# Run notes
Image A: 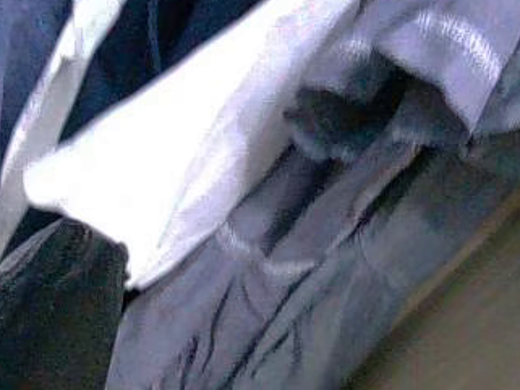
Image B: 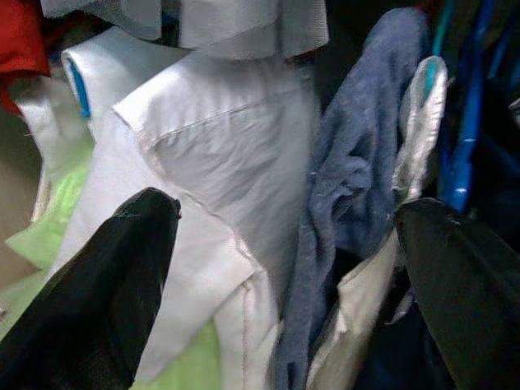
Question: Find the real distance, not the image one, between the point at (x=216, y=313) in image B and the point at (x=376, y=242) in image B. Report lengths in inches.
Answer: 5.6

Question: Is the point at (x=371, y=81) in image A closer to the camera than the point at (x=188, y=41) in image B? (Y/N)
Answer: N

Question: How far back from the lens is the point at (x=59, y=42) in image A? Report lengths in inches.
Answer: 14.6

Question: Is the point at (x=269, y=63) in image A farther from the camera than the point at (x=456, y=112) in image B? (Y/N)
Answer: Y

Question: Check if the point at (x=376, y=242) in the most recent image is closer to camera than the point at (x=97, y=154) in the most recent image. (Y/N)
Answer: N

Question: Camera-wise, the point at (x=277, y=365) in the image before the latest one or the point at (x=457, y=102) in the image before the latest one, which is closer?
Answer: point at (x=457, y=102) in the image before the latest one

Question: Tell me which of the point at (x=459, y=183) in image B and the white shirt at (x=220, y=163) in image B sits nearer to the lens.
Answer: point at (x=459, y=183) in image B

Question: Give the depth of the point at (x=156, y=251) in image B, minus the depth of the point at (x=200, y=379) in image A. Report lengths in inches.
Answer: -13.9

